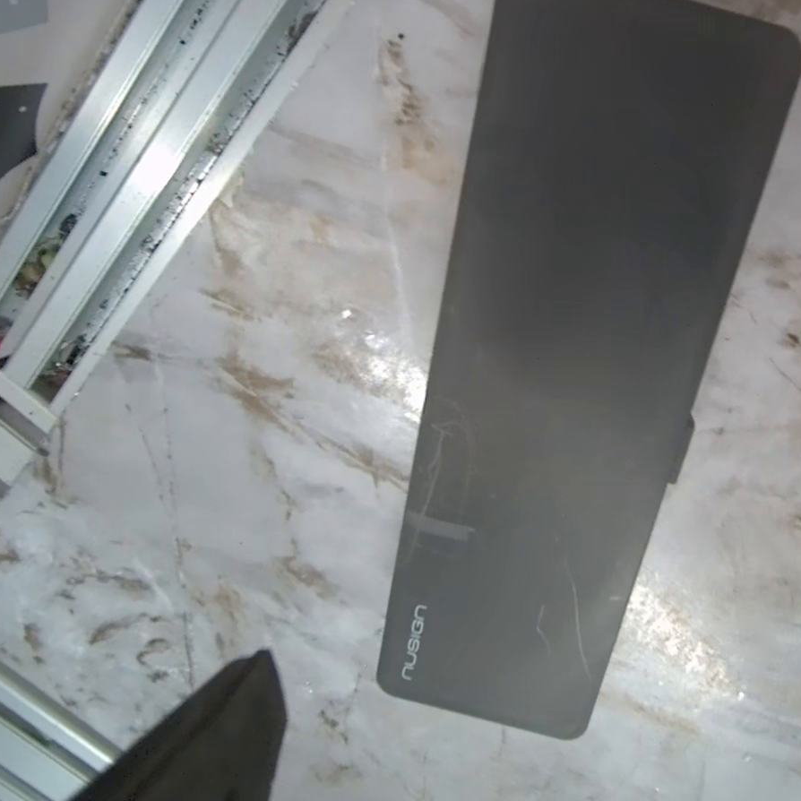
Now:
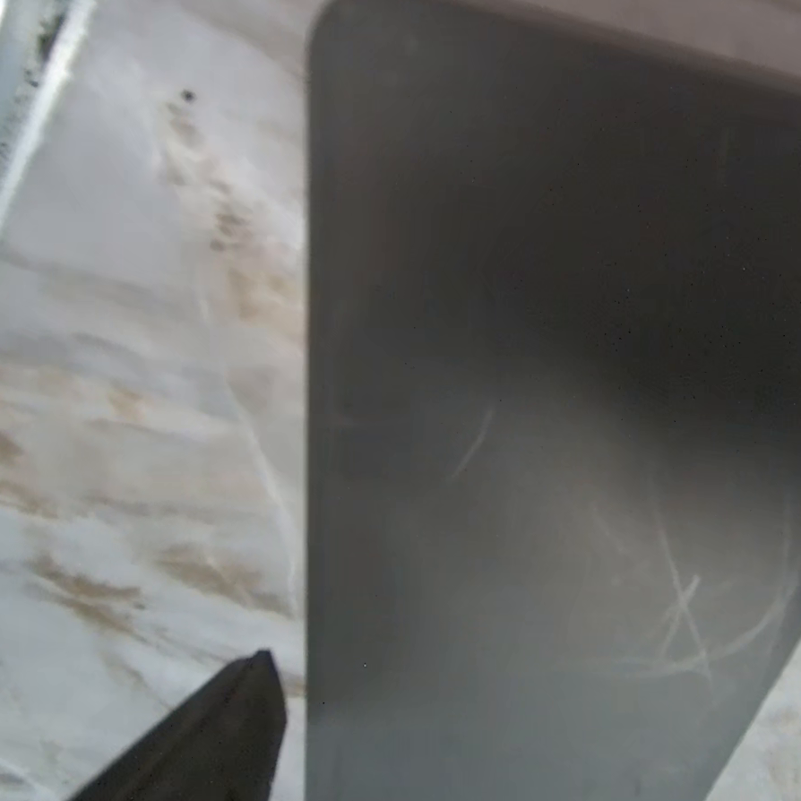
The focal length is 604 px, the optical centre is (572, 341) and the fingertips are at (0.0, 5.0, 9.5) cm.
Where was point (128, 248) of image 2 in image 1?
[348, 123]
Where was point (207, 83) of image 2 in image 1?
[412, 29]
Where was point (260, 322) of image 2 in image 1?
[415, 170]
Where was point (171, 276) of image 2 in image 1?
[368, 141]
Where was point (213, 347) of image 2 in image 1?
[383, 187]
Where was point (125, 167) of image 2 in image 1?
[360, 73]
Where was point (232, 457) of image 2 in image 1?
[379, 267]
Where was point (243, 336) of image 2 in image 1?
[403, 180]
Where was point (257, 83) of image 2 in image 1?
[437, 30]
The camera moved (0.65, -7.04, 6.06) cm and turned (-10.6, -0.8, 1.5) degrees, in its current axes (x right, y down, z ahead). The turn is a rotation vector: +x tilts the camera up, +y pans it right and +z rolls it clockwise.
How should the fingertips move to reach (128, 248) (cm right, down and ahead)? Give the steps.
Match in image 1: (348, 123)
Lens distortion: small
Without the rotation = (348, 123) rotated by (10.6, 0.8, -1.5) degrees = (330, -6)
Disparity in y = -6 - 248 = -254 px
Pixels from centre = -6 - 341 = -347 px
Depth = (focal length * move down - pixels from centre * move ahead) / disparity = (604 * (-7.04) - (-347) * 6.06) / (-254) = (-4252.16 - (-2102.82)) / (-254) = -2149.34 / (-254) = 8.5 cm
Right of the camera = (x - centre x) * depth / focal length = (128 - 572) * 8.5 / 604 = -6.2 cm
Down from the camera = (y - centre y) * depth / focal length = (248 - 341) * 8.5 / 604 = -1.3 cm
Offset = (right, down, depth) - fingertips = (-6.2, -1.3, 8.5) - (0.0, 5.0, 9.5) = (-6.2, -6.3, -1.0) cm
Is that point where the fingertips would close? no
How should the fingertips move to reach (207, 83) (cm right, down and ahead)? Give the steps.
Match in image 1: (412, 29)
Lens distortion: small, but non-square pixels can throw off triangulation
Depth by eye ~ 8.1 cm
Right of the camera ~ -4.9 cm
Down from the camera ~ -3.3 cm
Offset = (right, down, depth) - fingertips = (-4.9, -3.3, 8.1) - (0.0, 5.0, 9.5) = (-4.9, -8.3, -1.4) cm
Is that point where the fingertips would close? no
